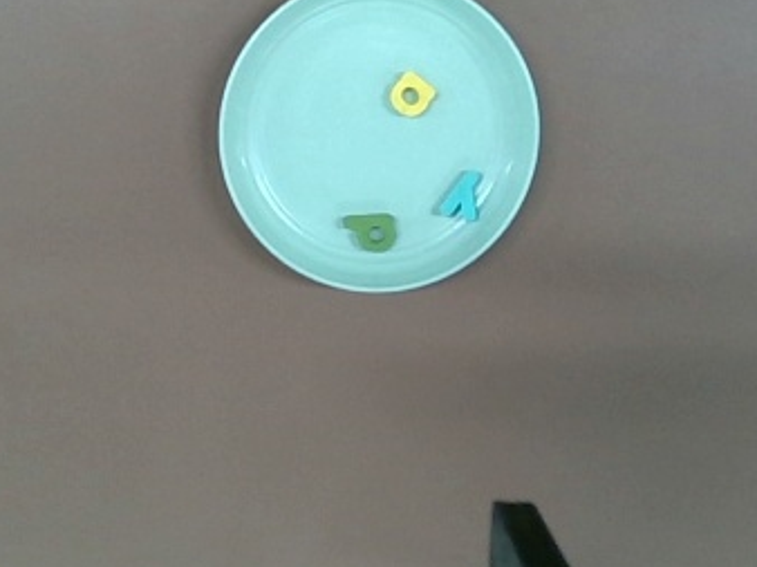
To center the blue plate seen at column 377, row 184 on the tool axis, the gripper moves 6 cm right and 3 cm up.
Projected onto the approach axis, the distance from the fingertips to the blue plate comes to 40 cm.
